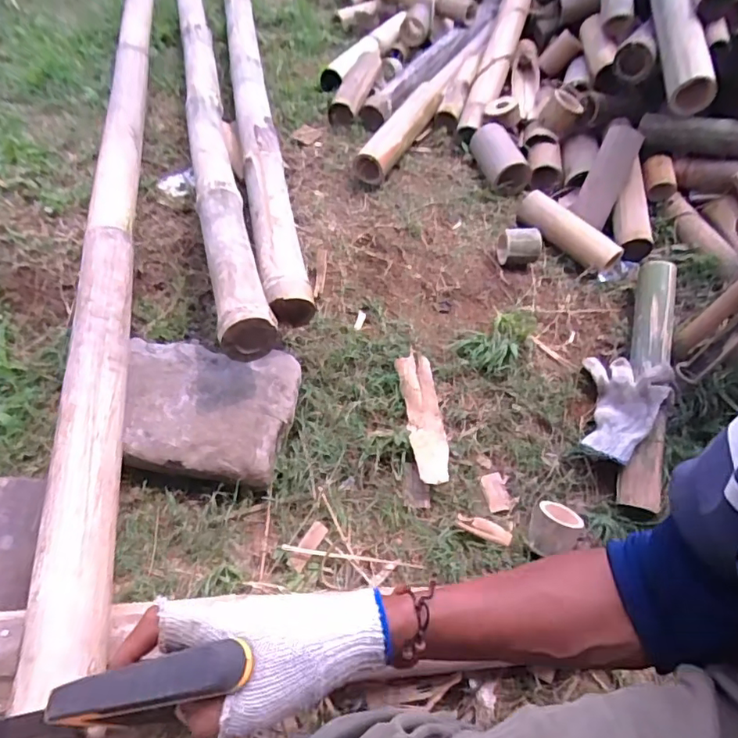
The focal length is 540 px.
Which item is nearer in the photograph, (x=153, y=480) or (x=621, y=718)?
(x=621, y=718)

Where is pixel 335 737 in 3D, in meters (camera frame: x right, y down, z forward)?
(-0.017, 0.184, 0.271)

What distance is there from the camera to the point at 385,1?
5.369 ft

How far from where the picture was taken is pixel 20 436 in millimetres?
774

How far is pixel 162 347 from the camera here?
0.787 m

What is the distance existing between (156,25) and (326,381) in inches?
50.59

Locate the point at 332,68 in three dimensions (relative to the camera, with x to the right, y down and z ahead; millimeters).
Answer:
(-90, -745, 1346)

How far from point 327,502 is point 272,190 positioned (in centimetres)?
50.0

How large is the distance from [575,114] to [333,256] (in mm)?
598

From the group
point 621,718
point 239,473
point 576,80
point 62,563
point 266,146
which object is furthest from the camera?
point 576,80

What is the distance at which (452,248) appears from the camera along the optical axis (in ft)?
3.163

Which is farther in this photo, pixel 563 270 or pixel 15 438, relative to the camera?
pixel 563 270

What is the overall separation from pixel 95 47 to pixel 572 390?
4.882ft

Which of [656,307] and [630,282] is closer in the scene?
[656,307]

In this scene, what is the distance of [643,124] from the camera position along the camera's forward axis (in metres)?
1.006

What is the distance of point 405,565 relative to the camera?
28.21 inches

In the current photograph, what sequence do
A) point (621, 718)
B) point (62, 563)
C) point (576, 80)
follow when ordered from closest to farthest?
point (621, 718) → point (62, 563) → point (576, 80)

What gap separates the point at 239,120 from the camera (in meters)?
1.064

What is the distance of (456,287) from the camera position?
0.924m

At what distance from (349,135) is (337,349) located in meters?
0.590

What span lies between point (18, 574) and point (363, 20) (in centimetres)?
160.8

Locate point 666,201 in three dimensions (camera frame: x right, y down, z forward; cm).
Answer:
(55.5, -31.3, 101.4)

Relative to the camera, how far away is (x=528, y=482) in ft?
2.615
